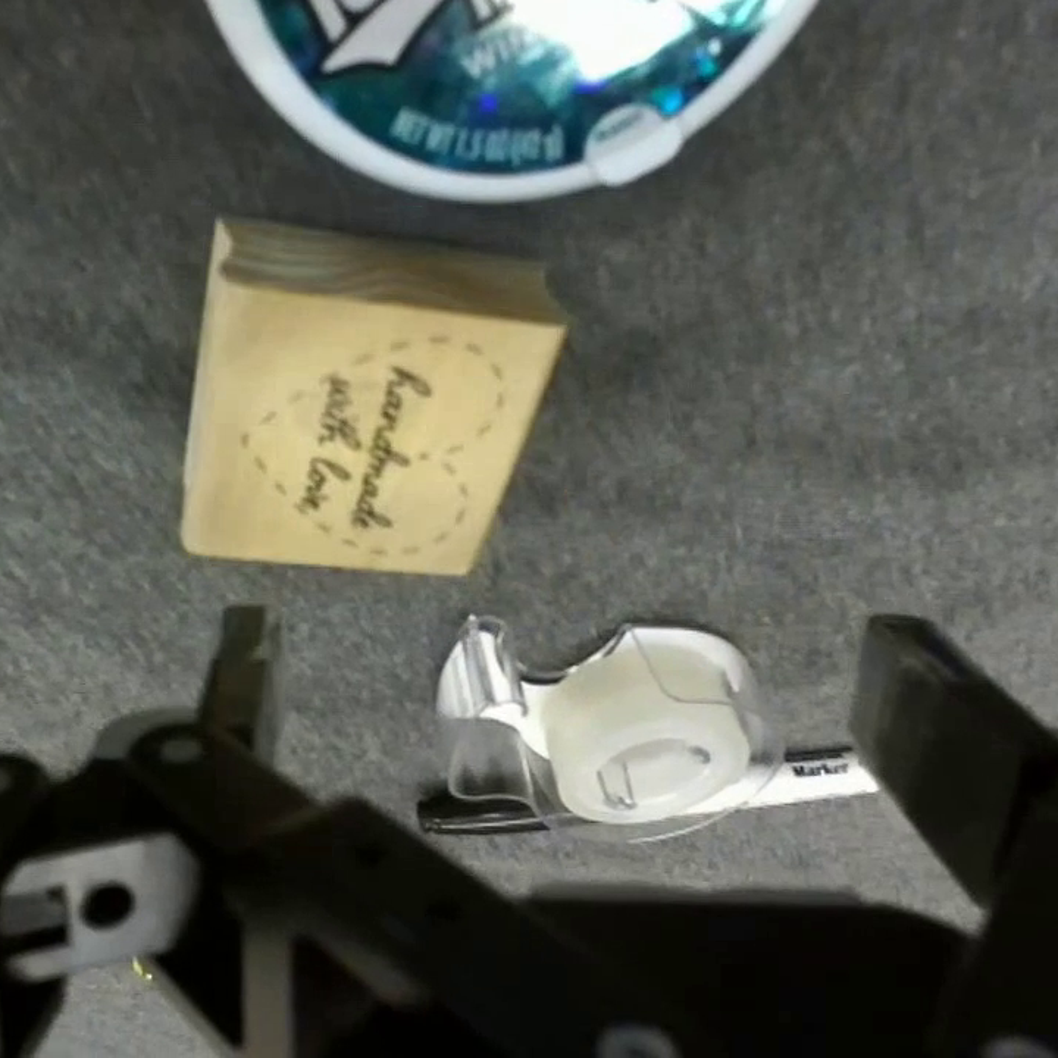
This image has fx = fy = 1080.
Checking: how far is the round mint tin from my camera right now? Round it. Approximately 5 inches
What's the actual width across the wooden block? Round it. Approximately 2 inches
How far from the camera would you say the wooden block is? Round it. Approximately 6 inches
